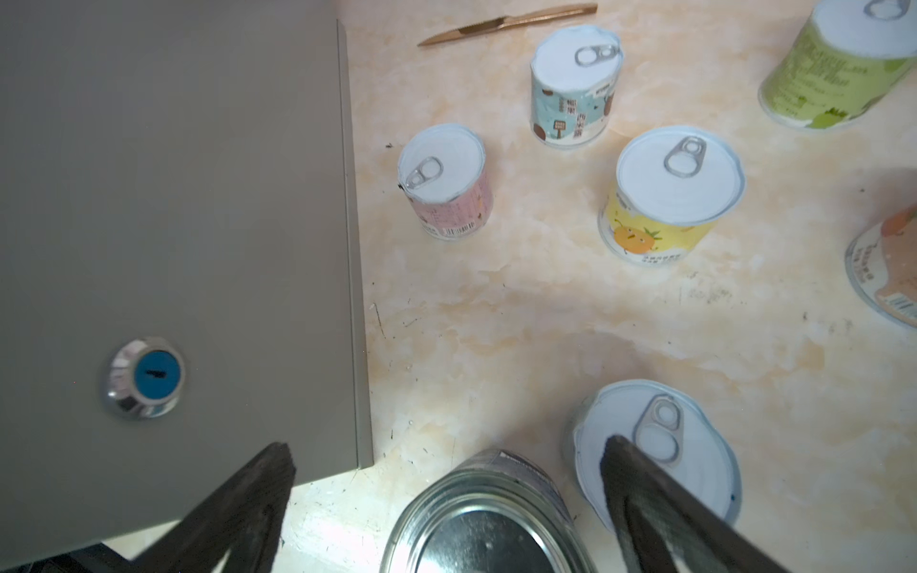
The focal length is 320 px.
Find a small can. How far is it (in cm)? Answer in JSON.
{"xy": [578, 60], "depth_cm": 27.2}
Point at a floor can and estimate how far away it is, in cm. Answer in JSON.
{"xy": [444, 184], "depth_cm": 25.7}
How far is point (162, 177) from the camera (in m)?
0.136
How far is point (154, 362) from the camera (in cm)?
11.6
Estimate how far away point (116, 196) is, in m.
0.116
